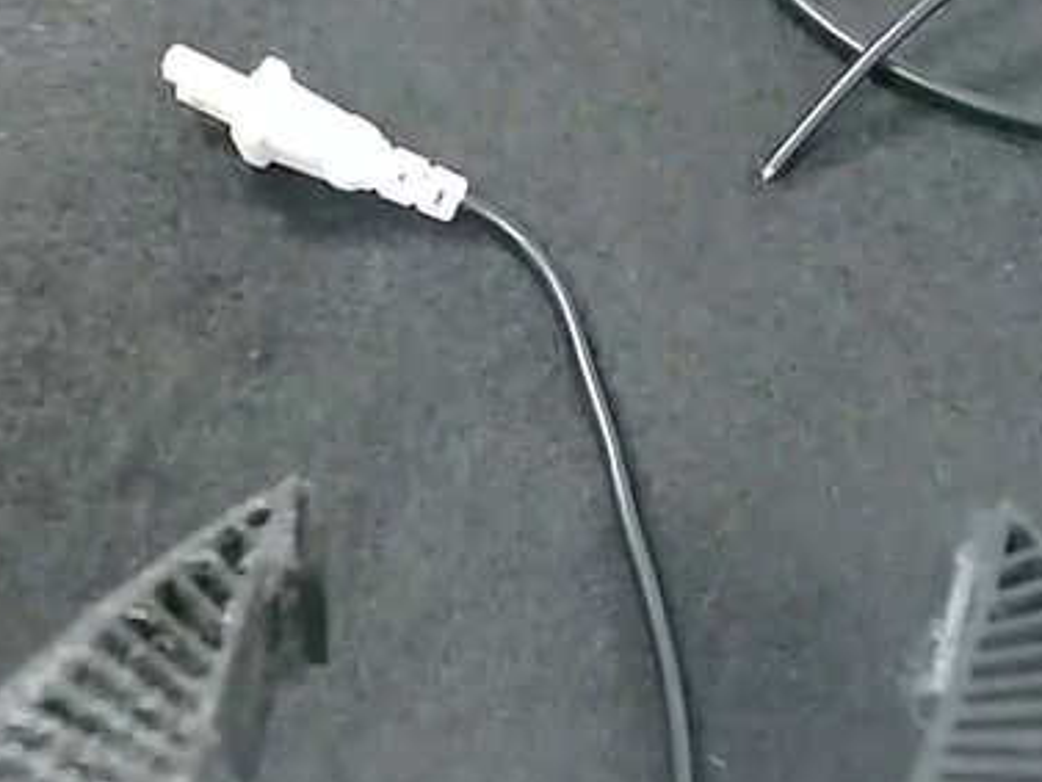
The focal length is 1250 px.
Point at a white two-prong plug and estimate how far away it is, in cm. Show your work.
Location: (286, 125)
Edge pixels: (168, 50), (429, 217)
Apparent span = √((429 - 168)² + (217 - 50)²) = 310 px
Physical span ≈ 5.1 cm
Distance from the camera = focal length × physical span / apparent span = 1250 × 5.1 / 310 = 20.6 cm
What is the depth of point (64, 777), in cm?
9.0
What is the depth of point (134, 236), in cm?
21.8
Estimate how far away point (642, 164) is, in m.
0.219
